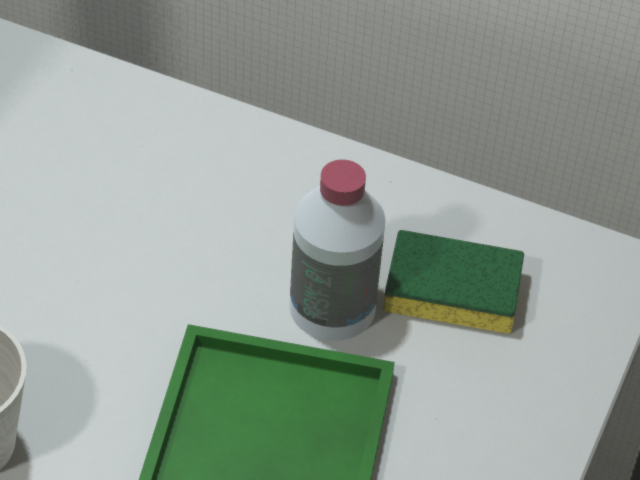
Say the depth of point (373, 169).
(A) 0.75 meters
(B) 0.23 meters
(C) 0.42 meters
(D) 1.35 meters
Answer:
(D) 1.35 meters
Depth of point (374, 289) from the viewer?
(A) 0.58 meters
(B) 1.21 meters
(C) 0.28 meters
(D) 0.13 meters
Answer:
(B) 1.21 meters
what is distance of the bottle seen at (336, 255) to the camera
(A) 0.57 meters
(B) 1.67 meters
(C) 1.16 meters
(D) 0.81 meters
Answer:
(C) 1.16 meters
